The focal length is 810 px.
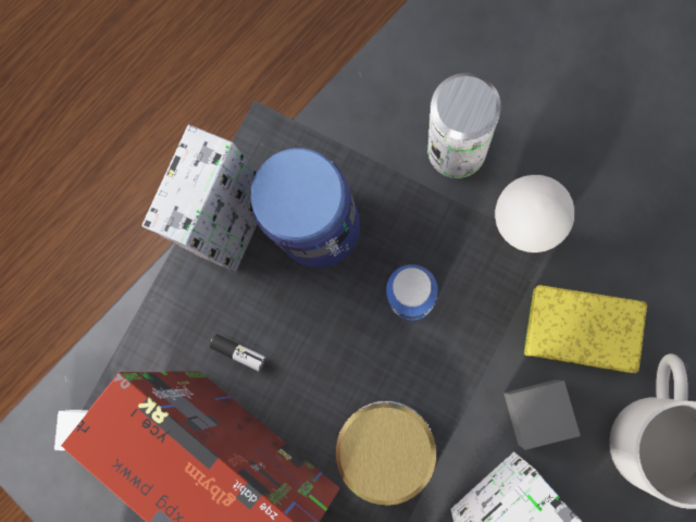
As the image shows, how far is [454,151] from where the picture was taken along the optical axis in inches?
25.78

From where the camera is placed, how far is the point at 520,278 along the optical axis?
0.73 metres

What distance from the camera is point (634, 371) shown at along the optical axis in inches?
26.99

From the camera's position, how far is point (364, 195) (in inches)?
29.56

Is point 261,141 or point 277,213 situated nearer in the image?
point 277,213

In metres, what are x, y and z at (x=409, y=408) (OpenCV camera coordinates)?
(0.053, 0.126, 0.698)

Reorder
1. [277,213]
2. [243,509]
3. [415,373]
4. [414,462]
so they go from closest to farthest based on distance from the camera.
[243,509] → [277,213] → [414,462] → [415,373]

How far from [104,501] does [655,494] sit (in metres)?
0.47

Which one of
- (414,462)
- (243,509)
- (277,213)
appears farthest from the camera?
(414,462)

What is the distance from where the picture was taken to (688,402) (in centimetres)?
62.5

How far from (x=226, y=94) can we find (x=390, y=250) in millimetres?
982

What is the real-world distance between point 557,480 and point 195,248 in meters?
0.37

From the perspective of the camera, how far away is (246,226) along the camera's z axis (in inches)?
28.43

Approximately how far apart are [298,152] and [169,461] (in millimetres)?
239

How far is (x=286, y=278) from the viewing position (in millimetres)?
746

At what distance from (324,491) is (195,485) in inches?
6.49

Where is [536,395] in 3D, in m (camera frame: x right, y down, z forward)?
(0.156, 0.111, 0.670)

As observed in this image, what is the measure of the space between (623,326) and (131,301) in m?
0.44

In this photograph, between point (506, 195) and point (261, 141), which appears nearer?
point (506, 195)

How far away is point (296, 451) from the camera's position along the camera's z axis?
0.72 meters

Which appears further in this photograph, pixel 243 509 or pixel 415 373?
pixel 415 373

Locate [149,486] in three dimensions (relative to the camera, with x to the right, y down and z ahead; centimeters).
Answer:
(-12.8, 14.6, 52.5)

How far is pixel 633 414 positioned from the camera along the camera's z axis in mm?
667
